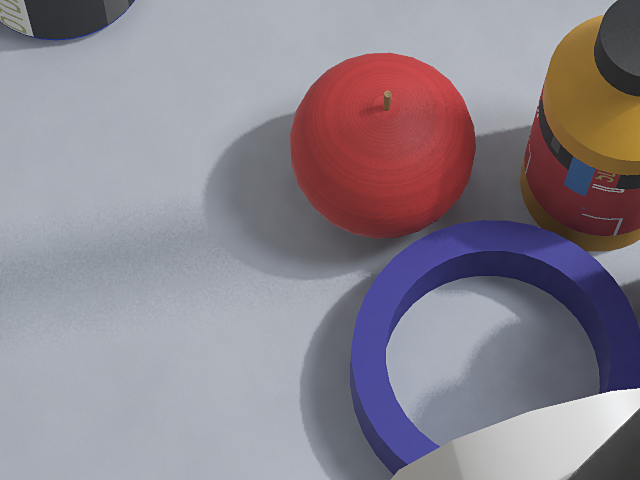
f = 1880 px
camera to the point at (630, 191) distance pls
In cm, please.
63
the depth at the point at (501, 411)? In cm, please.
65
Answer this for the image: the point at (537, 443) closer to the camera than the point at (605, 47)? Yes or no?
Yes.
Along the viewing direction, how far away is the point at (50, 291)? In cm, please.
67
Looking at this photo, what's the depth of the point at (73, 47)? In cm, please.
70
Tell me the distance from the viewpoint to the point at (12, 471). In cm, please.
64
